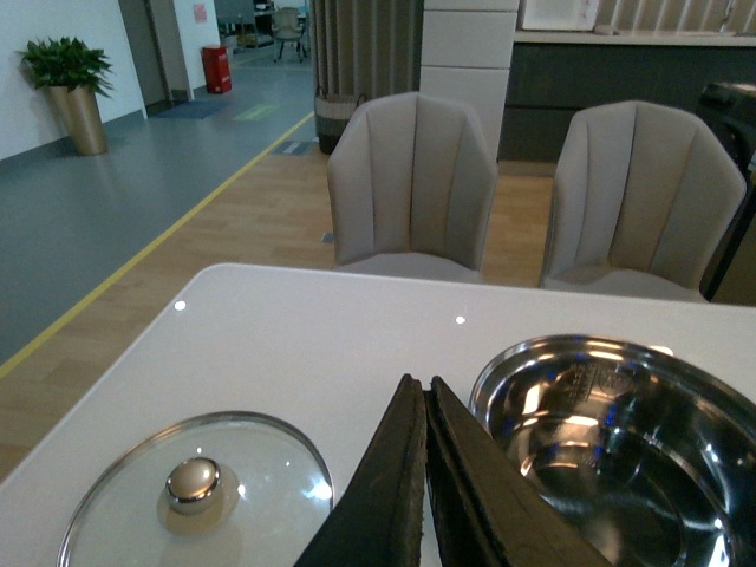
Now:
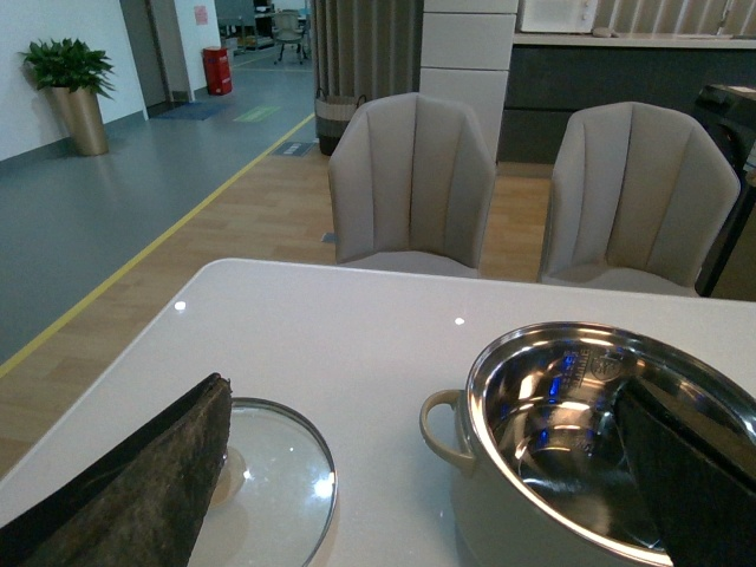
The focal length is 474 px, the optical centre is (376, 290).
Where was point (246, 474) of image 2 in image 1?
[240, 491]
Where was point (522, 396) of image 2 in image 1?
[527, 411]
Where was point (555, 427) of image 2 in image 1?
[561, 443]
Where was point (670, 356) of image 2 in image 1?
[684, 372]
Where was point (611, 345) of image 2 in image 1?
[621, 359]
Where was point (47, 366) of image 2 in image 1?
[45, 369]
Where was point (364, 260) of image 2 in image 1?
[364, 262]
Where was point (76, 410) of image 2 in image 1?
[66, 423]
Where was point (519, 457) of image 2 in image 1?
[524, 475]
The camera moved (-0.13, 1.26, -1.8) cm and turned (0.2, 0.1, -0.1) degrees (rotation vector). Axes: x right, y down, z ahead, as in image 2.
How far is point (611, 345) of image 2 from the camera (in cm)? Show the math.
Same point in image 1: (621, 359)
Lens distortion: small
With the camera's turn undone = (621, 359) rotated by (-0.2, -0.1, 0.1) degrees = (620, 361)
Parallax in y = 361 - 345 = 16 px
Pixels from centre = 361 - 290 = 71 px
Depth = (focal length × move down - pixels from centre × move ahead) / parallax = (474 × 1.26 - 71 × (-1.8)) / 16 = (597.24 - (-127.8)) / 16 = 725.04 / 16 = 45.3 cm
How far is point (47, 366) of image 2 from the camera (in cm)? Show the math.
Same point in image 1: (45, 369)
Lens distortion: small
With the camera's turn undone = (45, 369) rotated by (-0.2, -0.1, 0.1) degrees = (43, 370)
Parallax in x = 43 - 47 = -4 px, too small to triangulate
Estimated depth ≈ 176.9 cm
